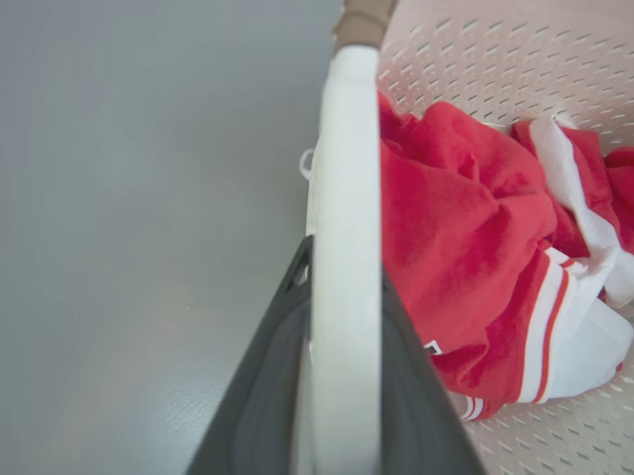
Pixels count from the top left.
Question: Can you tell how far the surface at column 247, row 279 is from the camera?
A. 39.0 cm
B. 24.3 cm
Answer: B

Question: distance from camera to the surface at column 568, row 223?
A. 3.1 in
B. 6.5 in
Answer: B

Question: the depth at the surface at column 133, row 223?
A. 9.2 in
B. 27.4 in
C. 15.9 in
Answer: A

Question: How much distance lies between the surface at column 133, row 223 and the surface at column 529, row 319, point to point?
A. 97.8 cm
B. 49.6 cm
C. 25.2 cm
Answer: C

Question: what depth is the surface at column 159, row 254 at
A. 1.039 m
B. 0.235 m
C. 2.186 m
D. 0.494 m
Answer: B

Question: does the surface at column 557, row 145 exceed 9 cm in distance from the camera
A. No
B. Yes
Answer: B

